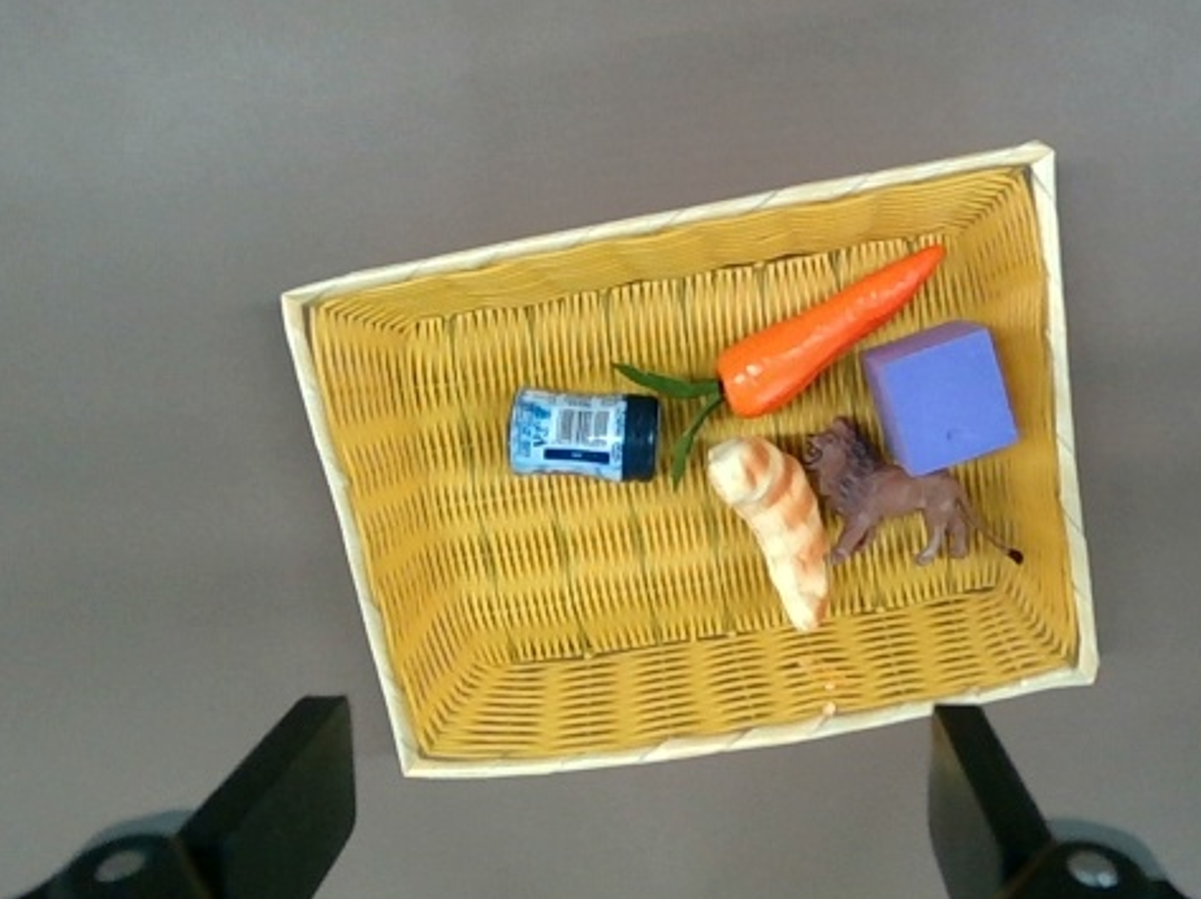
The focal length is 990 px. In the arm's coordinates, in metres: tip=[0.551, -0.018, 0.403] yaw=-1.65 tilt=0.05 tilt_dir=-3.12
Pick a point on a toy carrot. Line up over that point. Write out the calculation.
Toy carrot: pixel (770, 364)
Where the gripper would land: (687, 354)
Offset right in the image ≈ 0.045 m
Offset up in the image ≈ -0.001 m
Image right, in the arm's axes = (cos(yaw), sin(yaw)) = (cos(-1.65), sin(-1.65)) = (-0.079, -0.997)
Image up, in the arm's axes = (-sin(yaw), cos(yaw)) = (0.997, -0.079)
Move = offset right × image right + offset up × image up = 0.045 × (-0.079, -0.997) + (-0.001) × (0.997, -0.079) = (-0.005, -0.045) m
Goal = tip + move = (0.551, -0.018) + (-0.005, -0.045) = (0.546, -0.063) m
Length of the move = √((-0.005)² + (-0.045)²) = 0.045 m
Already lined up (within 0.02 m)? 0.045 ≥ 0.02, so no
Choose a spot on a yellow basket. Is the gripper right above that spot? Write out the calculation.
Yellow basket: pixel (567, 623)
Where the gripper would land: (687, 354)
Offset right in the image ≈ -0.074 m
Offset up in the image ≈ -0.161 m
Image right, in the arm's axes = (cos(yaw), sin(yaw)) = (cos(-1.65), sin(-1.65)) = (-0.079, -0.997)
Image up, in the arm's axes = (-sin(yaw), cos(yaw)) = (0.997, -0.079)
Move = offset right × image right + offset up × image up = -0.074 × (-0.079, -0.997) + (-0.161) × (0.997, -0.079) = (-0.155, 0.086) m
Goal = tip + move = (0.551, -0.018) + (-0.155, 0.086) = (0.396, 0.068) m
Length of the move = √((-0.155)² + 0.086²) = 0.177 m
Lined up (within 0.02 m)? 0.177 ≥ 0.02, so no
